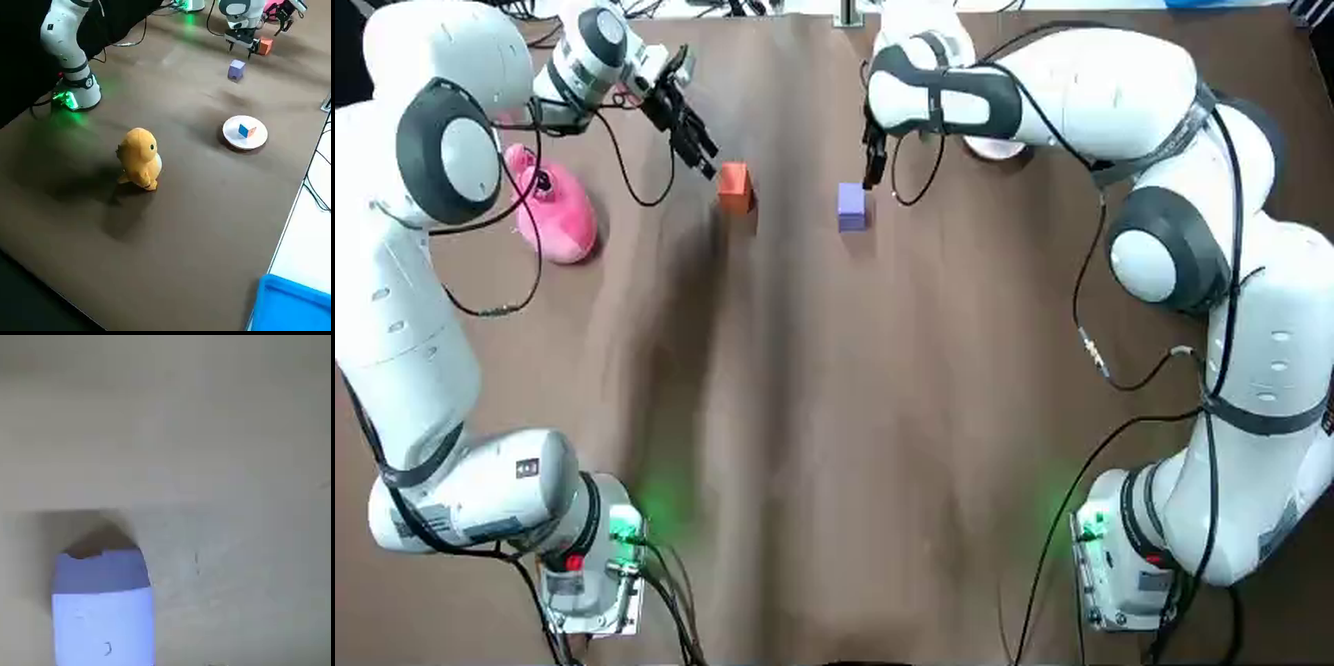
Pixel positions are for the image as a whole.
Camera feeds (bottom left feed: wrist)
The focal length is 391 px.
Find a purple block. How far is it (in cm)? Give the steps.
Position in the image: (103, 616)
Edges: (54, 617), (152, 611)
Span in the image = sqrt((152 - 54)^2 + (617 - 611)^2) = 98 px
Actual span: about 5.6 cm
Distance = focal length * actual span / span in the image = 391 * 5.6 / 98 = 22.3 cm
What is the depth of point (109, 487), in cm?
26.0
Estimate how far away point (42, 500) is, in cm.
25.9
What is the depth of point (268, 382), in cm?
24.7
